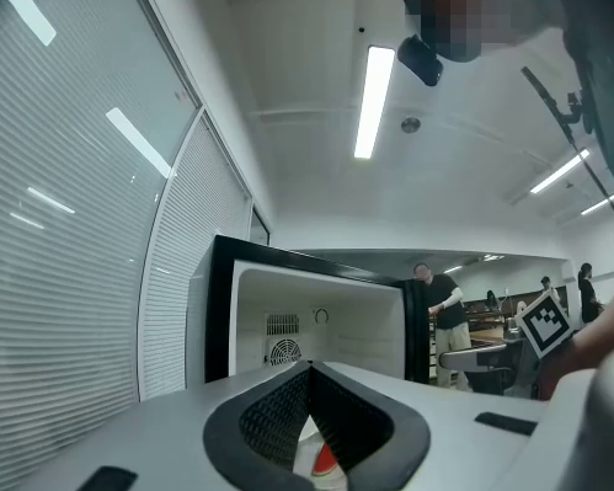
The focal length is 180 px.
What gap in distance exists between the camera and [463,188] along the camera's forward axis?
10.315 feet

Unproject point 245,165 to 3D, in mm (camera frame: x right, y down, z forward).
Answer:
(-635, -846, 1865)

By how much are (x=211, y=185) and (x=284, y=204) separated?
1997 mm

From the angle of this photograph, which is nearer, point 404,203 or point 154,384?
point 154,384

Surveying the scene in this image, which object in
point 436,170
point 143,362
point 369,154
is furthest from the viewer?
point 436,170

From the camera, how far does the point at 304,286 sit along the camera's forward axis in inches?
10.20

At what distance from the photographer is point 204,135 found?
114.5 centimetres

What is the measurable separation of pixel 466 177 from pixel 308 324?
426.5cm

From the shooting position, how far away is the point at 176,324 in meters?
0.78

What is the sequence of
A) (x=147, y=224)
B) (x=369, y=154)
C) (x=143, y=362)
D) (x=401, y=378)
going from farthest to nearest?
(x=369, y=154), (x=147, y=224), (x=143, y=362), (x=401, y=378)

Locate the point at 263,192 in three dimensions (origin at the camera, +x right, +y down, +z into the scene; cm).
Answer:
(-58.1, -72.8, 250.5)

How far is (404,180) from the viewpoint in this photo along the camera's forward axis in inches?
125.94

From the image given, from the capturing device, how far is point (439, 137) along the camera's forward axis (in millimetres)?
2384

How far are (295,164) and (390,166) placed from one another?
161.7cm

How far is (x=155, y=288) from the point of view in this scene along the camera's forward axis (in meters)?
0.69

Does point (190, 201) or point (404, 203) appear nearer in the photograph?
point (190, 201)

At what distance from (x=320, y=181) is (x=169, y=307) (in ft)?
10.05

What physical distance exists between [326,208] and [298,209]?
0.48 meters

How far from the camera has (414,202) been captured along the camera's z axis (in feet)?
10.18

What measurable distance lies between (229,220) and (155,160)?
0.84 metres

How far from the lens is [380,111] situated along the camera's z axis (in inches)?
59.80

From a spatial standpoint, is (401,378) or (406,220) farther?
(406,220)

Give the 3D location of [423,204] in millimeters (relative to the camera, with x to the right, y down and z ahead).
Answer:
(2103, -785, 3081)
